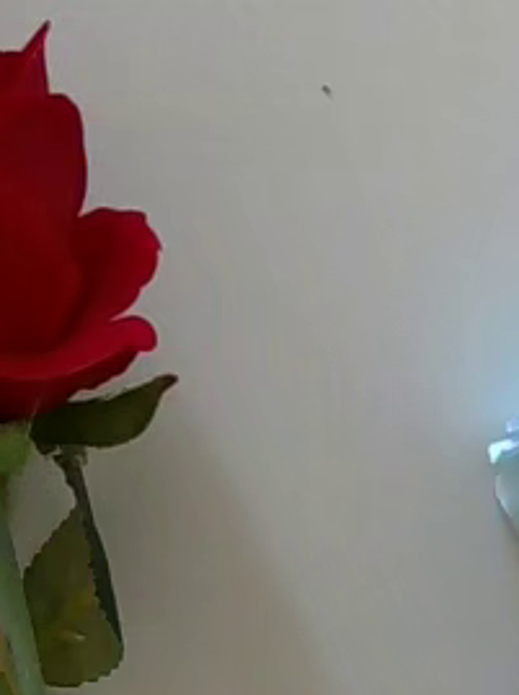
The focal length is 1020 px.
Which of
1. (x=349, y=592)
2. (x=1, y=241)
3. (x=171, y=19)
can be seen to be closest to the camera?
(x=1, y=241)

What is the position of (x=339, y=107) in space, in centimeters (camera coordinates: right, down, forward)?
(1.9, -5.8, 24.6)

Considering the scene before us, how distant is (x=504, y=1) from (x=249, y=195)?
0.087 metres

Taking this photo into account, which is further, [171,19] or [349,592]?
[349,592]

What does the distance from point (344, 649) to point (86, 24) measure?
16.5cm

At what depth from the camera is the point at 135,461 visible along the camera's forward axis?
23.5cm

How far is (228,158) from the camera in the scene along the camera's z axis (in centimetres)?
23.6

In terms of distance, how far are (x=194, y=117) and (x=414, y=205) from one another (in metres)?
0.061

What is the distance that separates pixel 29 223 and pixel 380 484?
141 mm

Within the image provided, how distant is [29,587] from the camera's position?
8.69 inches

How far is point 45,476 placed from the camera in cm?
22.6

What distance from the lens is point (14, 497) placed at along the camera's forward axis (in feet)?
0.733

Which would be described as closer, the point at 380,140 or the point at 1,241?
the point at 1,241

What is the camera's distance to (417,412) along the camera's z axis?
0.862ft

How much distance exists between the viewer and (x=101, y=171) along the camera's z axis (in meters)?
0.225

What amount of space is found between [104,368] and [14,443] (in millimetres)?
19

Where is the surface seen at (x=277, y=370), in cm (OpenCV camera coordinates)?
(0.4, 0.6, 24.6)

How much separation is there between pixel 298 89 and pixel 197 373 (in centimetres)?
7.1

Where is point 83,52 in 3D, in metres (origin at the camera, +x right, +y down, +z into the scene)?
(-0.038, -0.064, 0.221)

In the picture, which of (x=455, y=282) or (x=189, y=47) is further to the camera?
(x=455, y=282)

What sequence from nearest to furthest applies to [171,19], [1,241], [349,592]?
[1,241], [171,19], [349,592]

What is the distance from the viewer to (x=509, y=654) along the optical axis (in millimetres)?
283

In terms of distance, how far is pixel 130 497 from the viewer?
0.771 feet
